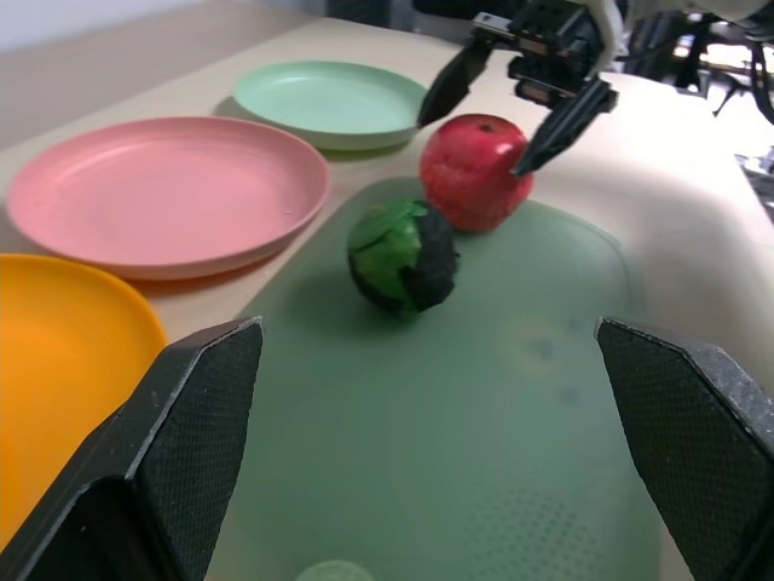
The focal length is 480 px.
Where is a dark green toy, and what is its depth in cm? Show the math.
Pixel: (402, 254)
Edge pixels: (391, 201), (413, 314)
Size in pixels = √((413 - 391)² + (314 - 201)²) = 115 px
Actual size ≈ 5.7 cm
Depth = focal length × actual size / size in pixels = 480 × 5.7 / 115 = 23.8 cm
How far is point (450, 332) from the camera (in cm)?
25.8
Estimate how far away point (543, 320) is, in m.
0.271
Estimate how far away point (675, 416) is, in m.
0.074
